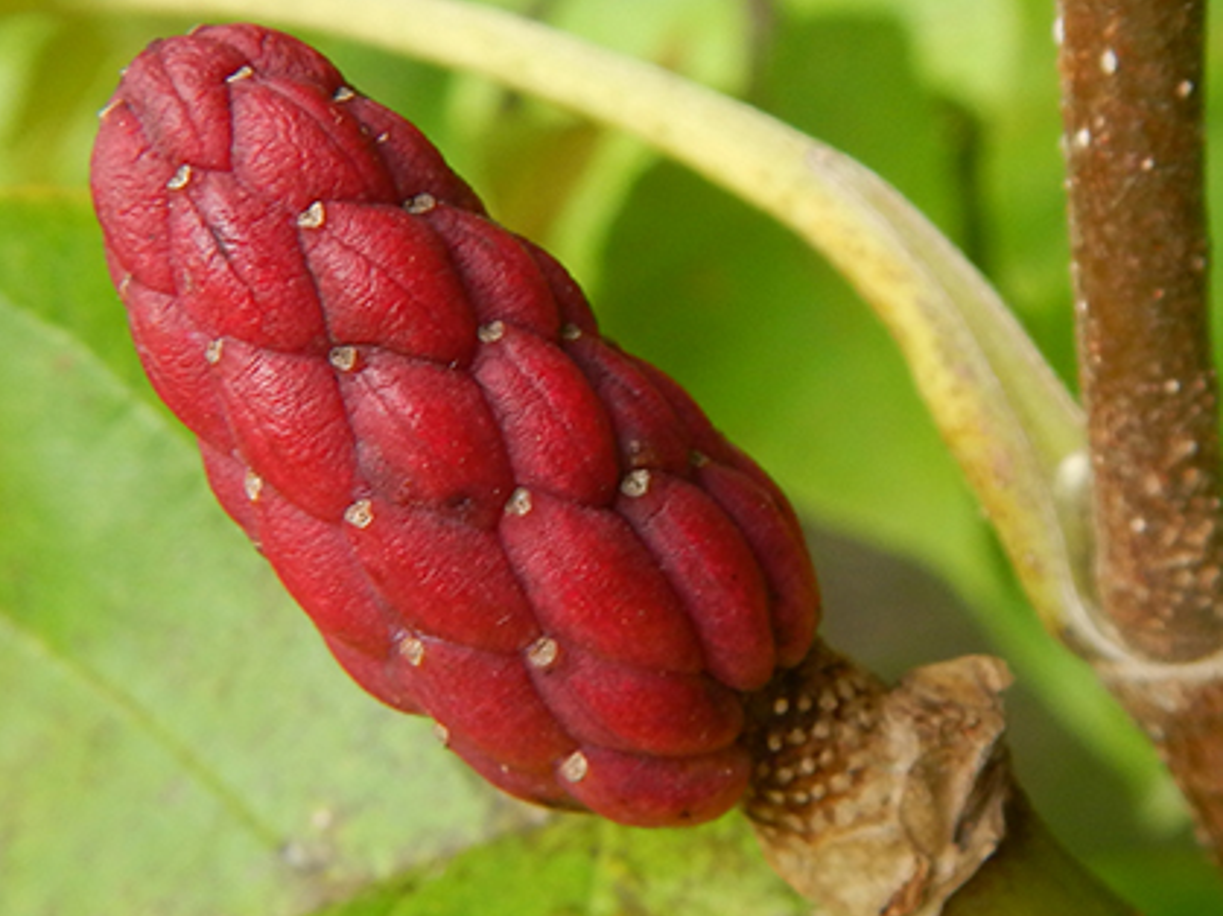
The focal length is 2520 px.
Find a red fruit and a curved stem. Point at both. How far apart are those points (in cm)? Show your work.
Red fruit: at (445, 436), depth ≈ 17.6 cm
Curved stem: at (742, 158), depth ≈ 21.9 cm
Offset in the image plane ≈ 3.5 cm
Depth offset = 21.9 - 17.6 = 4.3 cm
Total distance = sqrt(offset in the image plane^2 + depth offset^2) = sqrt(3.5^2 + 4.3^2) = 5.5 cm
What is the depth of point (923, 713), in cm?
19.3
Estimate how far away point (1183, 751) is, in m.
0.203
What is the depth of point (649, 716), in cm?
18.2
